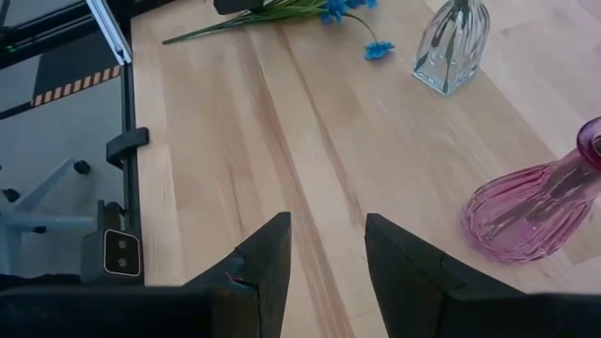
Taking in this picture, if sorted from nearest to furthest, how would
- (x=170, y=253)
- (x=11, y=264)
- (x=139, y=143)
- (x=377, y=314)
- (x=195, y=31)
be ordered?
1. (x=377, y=314)
2. (x=170, y=253)
3. (x=139, y=143)
4. (x=195, y=31)
5. (x=11, y=264)

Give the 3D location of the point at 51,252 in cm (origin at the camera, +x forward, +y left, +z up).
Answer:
(129.1, 108.0, -35.0)

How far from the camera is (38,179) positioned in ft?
4.933

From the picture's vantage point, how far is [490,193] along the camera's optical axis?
0.742ft

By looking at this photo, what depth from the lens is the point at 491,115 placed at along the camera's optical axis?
311 mm

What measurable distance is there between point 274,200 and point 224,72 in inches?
8.07

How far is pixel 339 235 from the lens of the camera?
0.952 feet

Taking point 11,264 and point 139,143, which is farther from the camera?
point 11,264

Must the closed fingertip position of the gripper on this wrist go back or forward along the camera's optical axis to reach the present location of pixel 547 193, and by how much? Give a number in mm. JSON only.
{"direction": "forward", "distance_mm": 68}

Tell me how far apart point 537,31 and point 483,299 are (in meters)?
0.422

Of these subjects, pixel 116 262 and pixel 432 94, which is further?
pixel 432 94

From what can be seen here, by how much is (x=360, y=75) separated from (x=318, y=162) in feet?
0.410

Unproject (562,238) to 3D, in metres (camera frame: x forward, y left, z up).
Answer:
(0.202, -0.176, -0.046)

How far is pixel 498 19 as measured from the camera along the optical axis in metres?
0.363

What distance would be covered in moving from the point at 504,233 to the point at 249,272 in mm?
226

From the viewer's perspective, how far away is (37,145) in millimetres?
1618

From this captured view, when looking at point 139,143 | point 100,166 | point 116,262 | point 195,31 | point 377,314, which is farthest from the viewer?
point 100,166

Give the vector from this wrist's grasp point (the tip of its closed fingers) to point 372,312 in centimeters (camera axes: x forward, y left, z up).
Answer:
(14.8, -5.0, -10.2)

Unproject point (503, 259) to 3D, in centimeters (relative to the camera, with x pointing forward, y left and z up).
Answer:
(24.9, -16.8, -7.4)

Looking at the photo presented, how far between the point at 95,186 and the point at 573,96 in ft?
5.519

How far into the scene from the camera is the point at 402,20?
391 millimetres

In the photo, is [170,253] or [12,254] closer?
[170,253]

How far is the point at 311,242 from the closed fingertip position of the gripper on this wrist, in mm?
190

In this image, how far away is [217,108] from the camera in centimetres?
38.8

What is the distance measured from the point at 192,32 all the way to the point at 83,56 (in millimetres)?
1925

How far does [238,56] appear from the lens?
0.421 meters

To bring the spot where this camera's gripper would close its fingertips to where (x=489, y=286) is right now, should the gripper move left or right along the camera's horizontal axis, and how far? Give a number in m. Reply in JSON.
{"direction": "right", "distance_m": 0.027}
